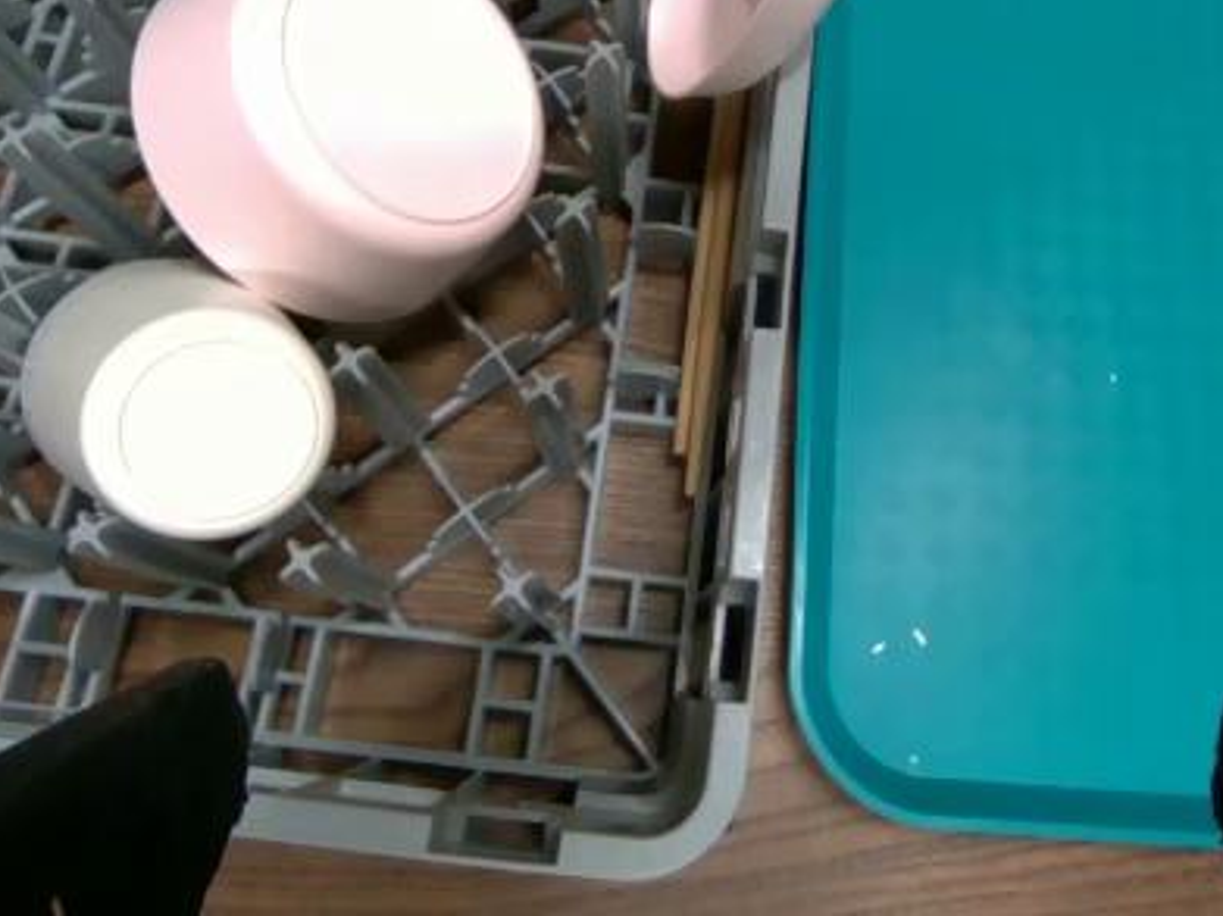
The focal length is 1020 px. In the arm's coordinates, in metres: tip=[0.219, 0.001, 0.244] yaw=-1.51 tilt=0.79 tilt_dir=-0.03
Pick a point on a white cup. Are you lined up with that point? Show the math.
White cup: pixel (179, 398)
Spot straight below the gripper: (656, 709)
Offset right in the picture ≈ -0.116 m
Offset up in the picture ≈ 0.067 m
Picture right, in the arm's axes = (cos(yaw), sin(yaw)) = (cos(-1.51), sin(-1.51)) = (0.061, -0.998)
Picture up, in the arm's axes = (-sin(yaw), cos(yaw)) = (0.998, 0.061)
Move = offset right × picture right + offset up × picture up = -0.116 × (0.061, -0.998) + 0.067 × (0.998, 0.061) = (0.060, 0.120) m
New position = tip + move = (0.219, 0.001) + (0.060, 0.120) = (0.279, 0.121) m
Length of the move = √(0.060² + 0.120²) = 0.134 m
Lined up (within 0.02 m)? 0.134 ≥ 0.02, so no
